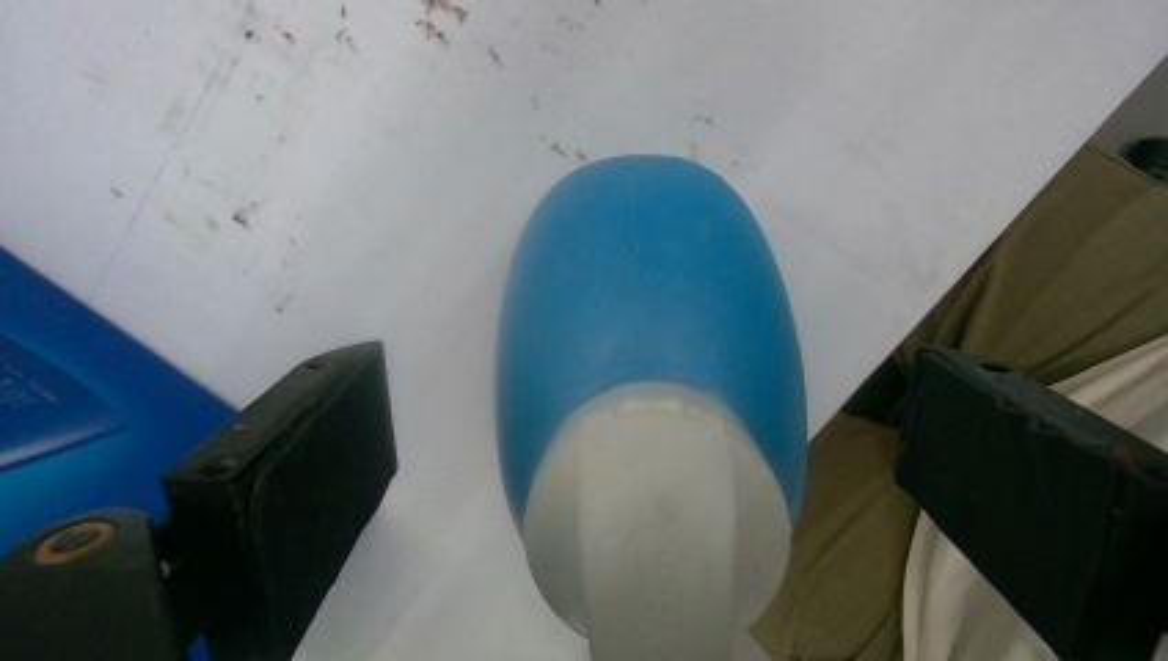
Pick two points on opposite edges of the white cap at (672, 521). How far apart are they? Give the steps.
Real size ≈ 3.1 cm
Endpoints: (524, 521), (789, 521)
Size in the image = 789 − 524 = 265 px
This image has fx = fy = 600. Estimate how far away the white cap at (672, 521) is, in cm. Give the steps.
Depth = focal length × real size ÷ size in the image = 600 × 3.1 ÷ 265 = 7.0 cm
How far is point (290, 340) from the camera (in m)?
0.270
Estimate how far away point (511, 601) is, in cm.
28.8
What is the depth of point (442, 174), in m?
0.250
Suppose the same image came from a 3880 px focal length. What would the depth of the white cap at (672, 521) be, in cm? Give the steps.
Depth = focal length × real size ÷ size in the image = 3880 × 3.1 ÷ 265 = 45.4 cm
